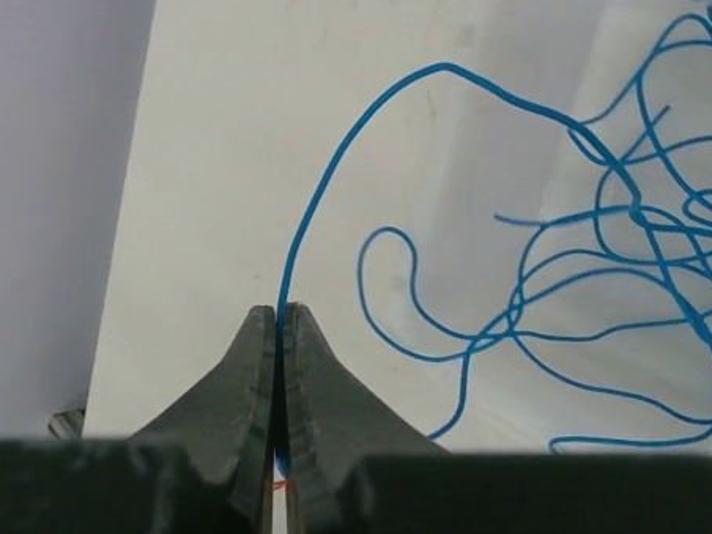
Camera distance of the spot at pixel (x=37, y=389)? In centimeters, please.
60.5 cm.
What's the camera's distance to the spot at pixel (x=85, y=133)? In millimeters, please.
524 mm.
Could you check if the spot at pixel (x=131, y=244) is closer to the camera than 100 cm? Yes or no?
Yes.
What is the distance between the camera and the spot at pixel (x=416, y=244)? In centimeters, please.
23.9 cm.
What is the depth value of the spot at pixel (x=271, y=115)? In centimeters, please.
39.4 cm.
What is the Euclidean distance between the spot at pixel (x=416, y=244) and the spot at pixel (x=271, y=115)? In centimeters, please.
18.9 cm.
